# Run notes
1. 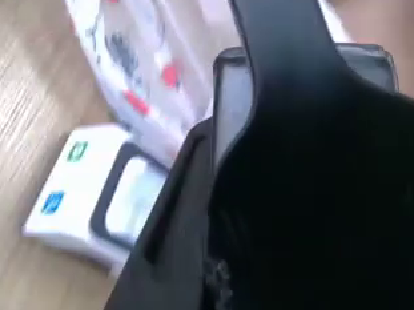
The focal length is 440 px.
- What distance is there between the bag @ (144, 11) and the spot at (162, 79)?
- 7.3 centimeters.
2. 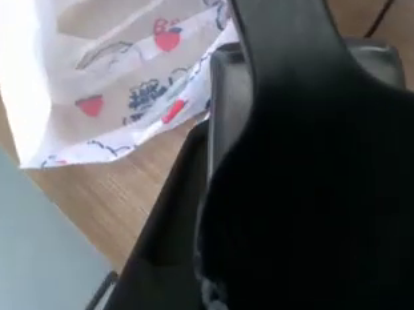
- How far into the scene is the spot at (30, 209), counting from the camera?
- 139.5 centimeters.
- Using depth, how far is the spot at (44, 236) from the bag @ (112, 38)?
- 101.4 centimeters.
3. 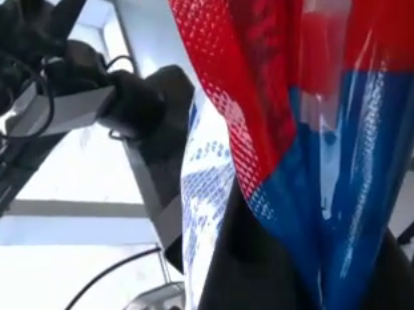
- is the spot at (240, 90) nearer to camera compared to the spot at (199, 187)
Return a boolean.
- True
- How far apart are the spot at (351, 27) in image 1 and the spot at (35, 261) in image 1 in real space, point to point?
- 69.2 centimeters.
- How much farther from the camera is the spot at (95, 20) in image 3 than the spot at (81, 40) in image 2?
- 249.8 centimeters.
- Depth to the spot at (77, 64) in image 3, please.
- 54.5 centimeters.
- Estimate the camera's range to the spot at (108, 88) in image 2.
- 47.1 centimeters.
